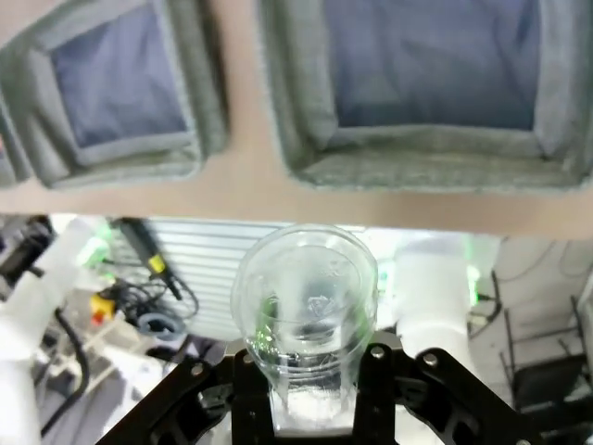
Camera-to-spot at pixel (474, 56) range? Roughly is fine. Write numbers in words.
Twenty-five centimetres.

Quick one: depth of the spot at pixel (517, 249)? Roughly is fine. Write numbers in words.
One hundred thirty centimetres.

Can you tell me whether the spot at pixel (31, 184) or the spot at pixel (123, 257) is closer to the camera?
The spot at pixel (31, 184).

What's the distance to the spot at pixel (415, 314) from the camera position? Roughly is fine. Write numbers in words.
Forty-five centimetres.

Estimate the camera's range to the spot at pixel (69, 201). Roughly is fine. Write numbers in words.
Fifty-one centimetres.

